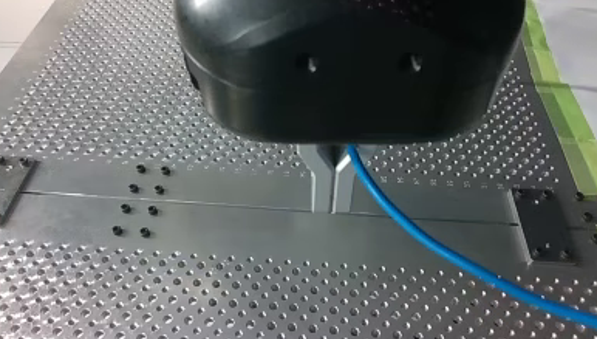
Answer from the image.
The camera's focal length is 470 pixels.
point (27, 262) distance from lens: 48.7cm
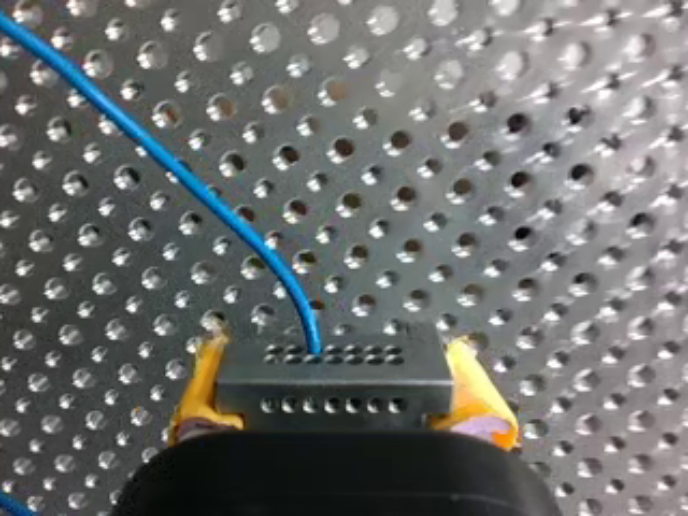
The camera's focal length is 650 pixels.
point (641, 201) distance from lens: 23.1cm
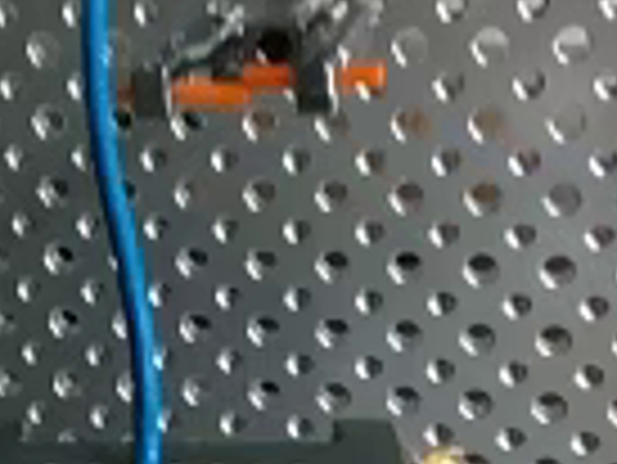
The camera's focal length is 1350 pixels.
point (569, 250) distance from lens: 37.6cm
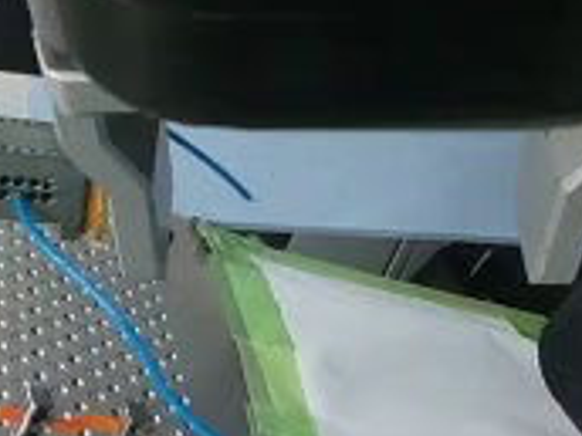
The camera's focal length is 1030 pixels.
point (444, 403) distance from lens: 70.4cm
